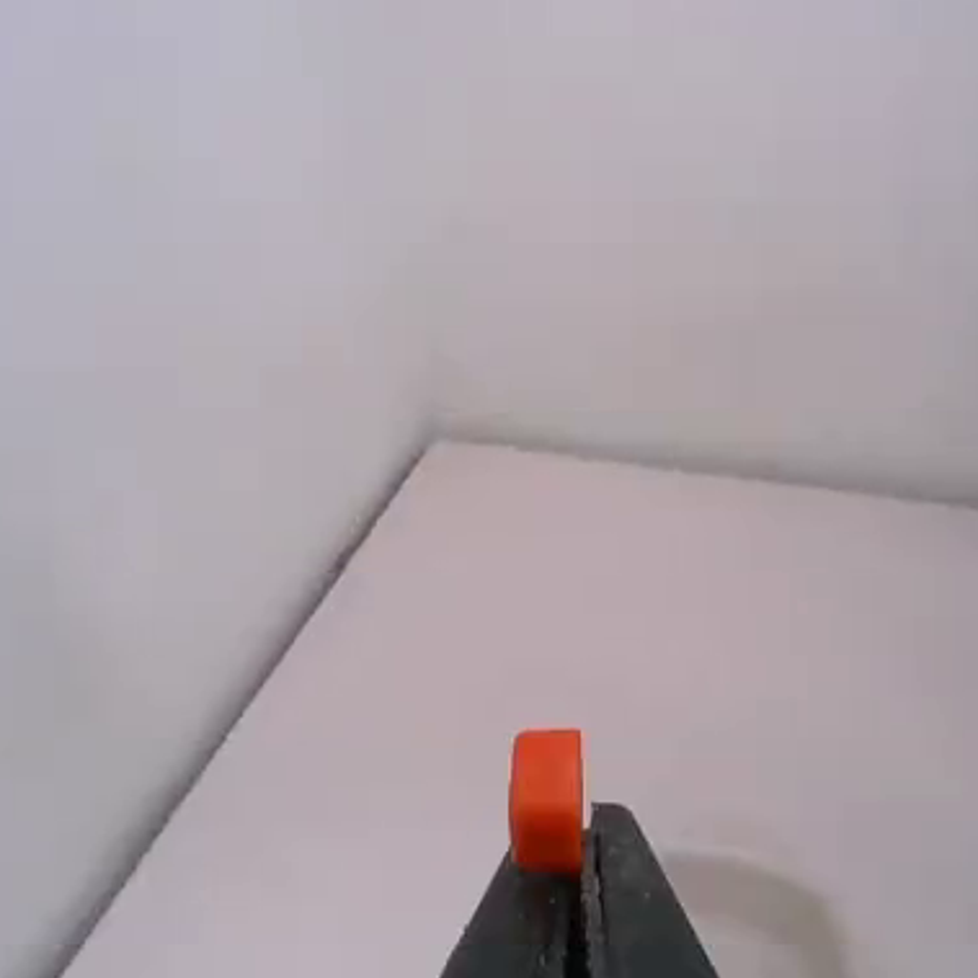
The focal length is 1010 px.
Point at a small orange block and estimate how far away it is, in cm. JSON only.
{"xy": [545, 796], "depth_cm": 7.6}
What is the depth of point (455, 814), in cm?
61.0
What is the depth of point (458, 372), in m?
1.02
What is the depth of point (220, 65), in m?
0.59
